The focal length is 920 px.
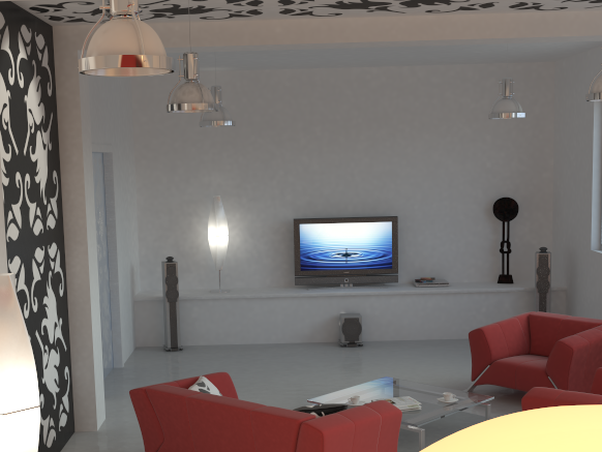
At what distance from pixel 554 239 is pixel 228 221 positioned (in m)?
4.31

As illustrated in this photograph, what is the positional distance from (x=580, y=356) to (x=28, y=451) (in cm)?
521

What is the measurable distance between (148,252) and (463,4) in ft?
20.5

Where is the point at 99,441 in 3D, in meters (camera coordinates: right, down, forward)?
(-1.72, 1.84, 7.68)

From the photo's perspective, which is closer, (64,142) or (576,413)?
(576,413)

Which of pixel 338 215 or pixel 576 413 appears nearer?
pixel 576 413

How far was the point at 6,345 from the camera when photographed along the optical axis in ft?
15.6

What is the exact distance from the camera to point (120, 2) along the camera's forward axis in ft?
11.7

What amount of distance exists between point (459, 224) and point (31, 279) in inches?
272

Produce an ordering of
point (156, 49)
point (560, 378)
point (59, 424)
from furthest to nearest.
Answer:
point (560, 378) > point (59, 424) > point (156, 49)

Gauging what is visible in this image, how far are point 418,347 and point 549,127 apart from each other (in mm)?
3422

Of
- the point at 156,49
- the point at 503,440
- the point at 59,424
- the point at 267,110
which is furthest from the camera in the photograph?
the point at 267,110

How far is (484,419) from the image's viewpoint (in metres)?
8.13

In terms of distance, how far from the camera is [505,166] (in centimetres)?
1224

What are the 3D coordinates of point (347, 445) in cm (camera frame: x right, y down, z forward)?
(29, 139, 577)

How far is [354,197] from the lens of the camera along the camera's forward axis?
1221 cm

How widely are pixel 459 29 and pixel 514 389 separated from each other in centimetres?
364

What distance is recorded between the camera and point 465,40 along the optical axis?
313 inches

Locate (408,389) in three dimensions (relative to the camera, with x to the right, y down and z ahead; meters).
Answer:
(0.95, 1.45, 8.11)

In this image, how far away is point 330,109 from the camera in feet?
39.8

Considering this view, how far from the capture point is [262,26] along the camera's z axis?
7770 millimetres

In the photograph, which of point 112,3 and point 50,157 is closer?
point 112,3

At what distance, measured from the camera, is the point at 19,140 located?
6.55 m
